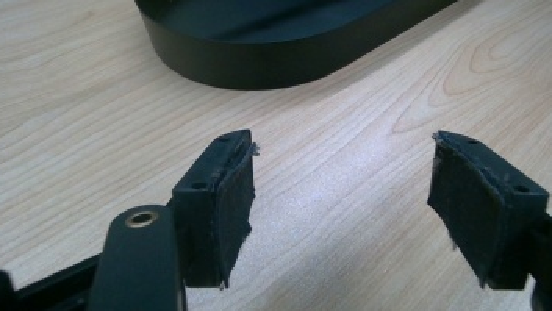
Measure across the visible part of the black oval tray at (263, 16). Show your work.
Real span ≈ 18.2 cm
Edge pixels: (143, 18), (424, 18)
Span in the image = 424 − 143 = 281 px
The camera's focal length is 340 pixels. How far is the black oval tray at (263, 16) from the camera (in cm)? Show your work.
Depth = focal length × real span / span in the image = 340 × 18.2 / 281 = 22.0 cm
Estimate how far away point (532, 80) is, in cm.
20.1
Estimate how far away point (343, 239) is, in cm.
13.3
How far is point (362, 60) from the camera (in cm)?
21.1
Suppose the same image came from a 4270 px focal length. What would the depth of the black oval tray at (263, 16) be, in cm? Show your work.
Depth = focal length × real span / span in the image = 4270 × 18.2 / 281 = 276.6 cm
